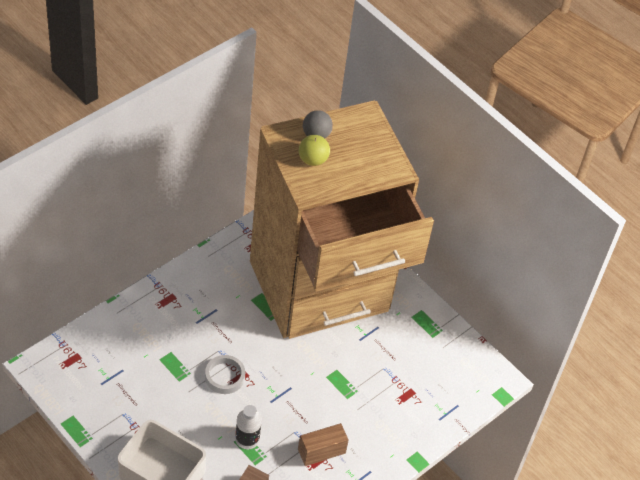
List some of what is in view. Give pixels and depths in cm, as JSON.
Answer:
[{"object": "bottle", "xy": [248, 427], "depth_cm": 318.9}, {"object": "bin", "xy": [160, 455], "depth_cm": 322.9}]

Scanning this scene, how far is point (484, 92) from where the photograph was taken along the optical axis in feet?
16.790

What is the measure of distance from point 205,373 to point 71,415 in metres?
0.323

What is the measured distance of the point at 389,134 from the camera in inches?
126.21

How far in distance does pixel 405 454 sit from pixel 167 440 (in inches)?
21.53

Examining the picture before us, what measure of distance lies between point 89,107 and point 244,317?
168.4 cm

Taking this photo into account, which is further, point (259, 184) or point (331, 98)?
point (331, 98)

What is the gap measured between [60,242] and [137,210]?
0.819 ft

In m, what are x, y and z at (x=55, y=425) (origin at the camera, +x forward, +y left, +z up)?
(3.256, 0.603, -0.423)

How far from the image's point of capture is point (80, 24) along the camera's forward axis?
4608mm

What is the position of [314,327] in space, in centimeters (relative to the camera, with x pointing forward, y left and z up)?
(344.3, 1.3, -21.1)

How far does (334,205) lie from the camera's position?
327.7 cm

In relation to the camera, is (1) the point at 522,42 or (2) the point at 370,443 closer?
(2) the point at 370,443

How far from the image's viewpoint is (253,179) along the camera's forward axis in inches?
188.23

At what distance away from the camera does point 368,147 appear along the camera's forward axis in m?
3.177

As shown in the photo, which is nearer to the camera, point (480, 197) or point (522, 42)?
point (480, 197)

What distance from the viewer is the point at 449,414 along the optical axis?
3.364m

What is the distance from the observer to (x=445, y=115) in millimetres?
3309
